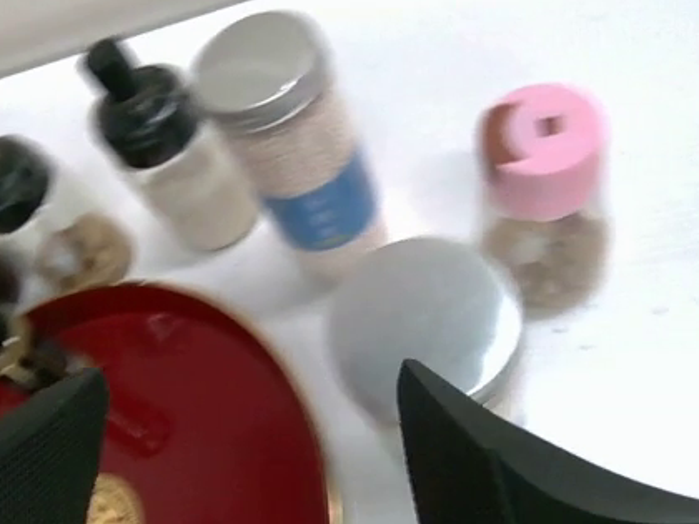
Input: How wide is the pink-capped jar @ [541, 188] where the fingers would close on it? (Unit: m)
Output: Around 0.045 m across.
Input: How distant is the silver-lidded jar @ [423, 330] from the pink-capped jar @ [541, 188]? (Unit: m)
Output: roughly 0.104 m
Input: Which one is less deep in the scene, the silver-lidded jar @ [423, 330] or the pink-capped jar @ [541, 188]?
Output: The silver-lidded jar is nearer.
